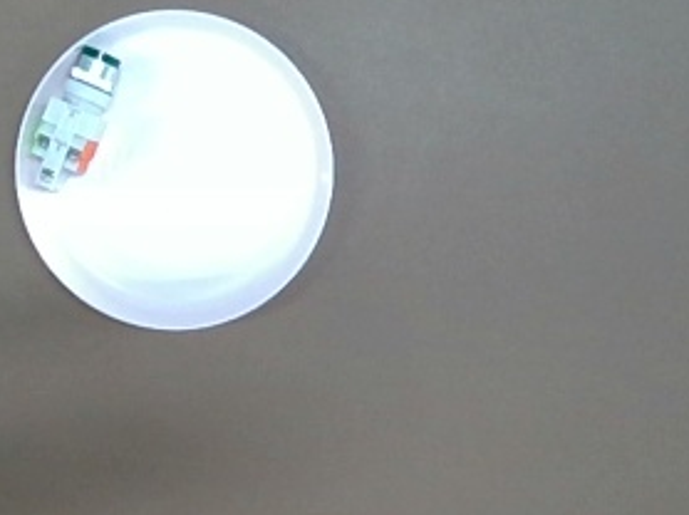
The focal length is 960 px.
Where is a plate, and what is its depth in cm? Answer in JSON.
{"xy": [192, 219], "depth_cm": 57.6}
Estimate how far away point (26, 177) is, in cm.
55.7
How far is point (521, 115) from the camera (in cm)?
56.8
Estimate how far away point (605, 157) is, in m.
0.57
